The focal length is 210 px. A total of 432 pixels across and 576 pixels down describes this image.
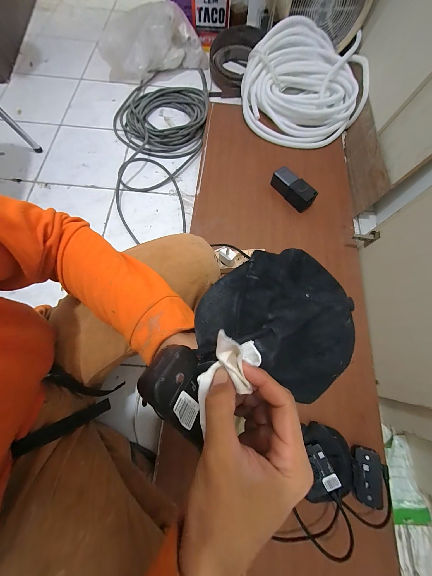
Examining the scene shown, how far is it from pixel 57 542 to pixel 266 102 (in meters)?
1.21

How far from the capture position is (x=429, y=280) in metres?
0.50

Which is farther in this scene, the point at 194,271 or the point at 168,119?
the point at 168,119

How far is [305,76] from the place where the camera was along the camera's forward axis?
0.84 metres

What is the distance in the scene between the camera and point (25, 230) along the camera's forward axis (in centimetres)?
22.1

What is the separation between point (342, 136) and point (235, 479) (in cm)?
112.4

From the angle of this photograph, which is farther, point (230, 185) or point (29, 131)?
point (29, 131)

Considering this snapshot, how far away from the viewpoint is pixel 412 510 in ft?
1.63

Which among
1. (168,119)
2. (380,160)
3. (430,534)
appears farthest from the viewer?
(168,119)

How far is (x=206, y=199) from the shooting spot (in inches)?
28.51

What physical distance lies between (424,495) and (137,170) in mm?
1306

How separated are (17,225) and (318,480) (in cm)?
64.8

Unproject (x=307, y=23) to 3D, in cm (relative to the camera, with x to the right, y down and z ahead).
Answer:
(34.0, -97.8, 77.0)

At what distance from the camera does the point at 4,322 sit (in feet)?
0.77

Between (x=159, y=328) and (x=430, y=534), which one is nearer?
(x=159, y=328)

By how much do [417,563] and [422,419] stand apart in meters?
0.35

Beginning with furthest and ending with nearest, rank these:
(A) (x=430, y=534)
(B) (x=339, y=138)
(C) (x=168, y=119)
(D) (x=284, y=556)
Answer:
(C) (x=168, y=119) → (B) (x=339, y=138) → (A) (x=430, y=534) → (D) (x=284, y=556)

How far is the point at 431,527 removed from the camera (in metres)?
0.50

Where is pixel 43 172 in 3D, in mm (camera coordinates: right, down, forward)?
(-684, -458, 824)

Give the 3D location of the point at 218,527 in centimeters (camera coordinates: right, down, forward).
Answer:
(0.2, 14.1, 12.2)

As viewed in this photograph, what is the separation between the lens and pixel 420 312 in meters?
0.51

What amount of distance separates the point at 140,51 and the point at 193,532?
4.751ft

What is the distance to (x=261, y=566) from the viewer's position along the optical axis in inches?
17.36
